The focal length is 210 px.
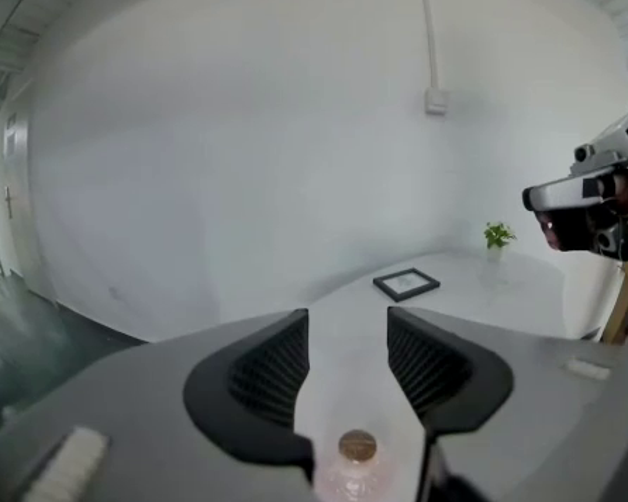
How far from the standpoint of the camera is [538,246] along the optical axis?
2.431 feet

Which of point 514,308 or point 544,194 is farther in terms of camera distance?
point 514,308

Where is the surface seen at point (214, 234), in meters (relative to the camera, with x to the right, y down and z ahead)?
(-0.435, -0.063, 0.915)

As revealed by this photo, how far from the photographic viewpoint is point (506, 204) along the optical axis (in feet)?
2.296

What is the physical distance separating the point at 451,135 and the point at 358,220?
1.697 ft

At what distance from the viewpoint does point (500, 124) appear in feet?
1.913

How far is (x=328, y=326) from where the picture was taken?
461mm

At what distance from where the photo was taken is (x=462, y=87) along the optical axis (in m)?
0.562

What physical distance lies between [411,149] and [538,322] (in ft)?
2.271

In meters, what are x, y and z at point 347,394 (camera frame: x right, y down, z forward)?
(0.042, 0.221, 0.303)

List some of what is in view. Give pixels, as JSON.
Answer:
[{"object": "small clear bottle", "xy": [356, 467]}]

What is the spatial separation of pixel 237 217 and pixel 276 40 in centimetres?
75.3

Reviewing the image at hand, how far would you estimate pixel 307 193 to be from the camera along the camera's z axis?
0.800 metres

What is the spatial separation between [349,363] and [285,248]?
59.6 cm

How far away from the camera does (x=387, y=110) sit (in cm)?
64.9

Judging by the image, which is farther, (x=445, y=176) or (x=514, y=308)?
(x=445, y=176)

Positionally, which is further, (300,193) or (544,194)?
(300,193)

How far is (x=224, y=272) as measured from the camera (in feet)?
3.187
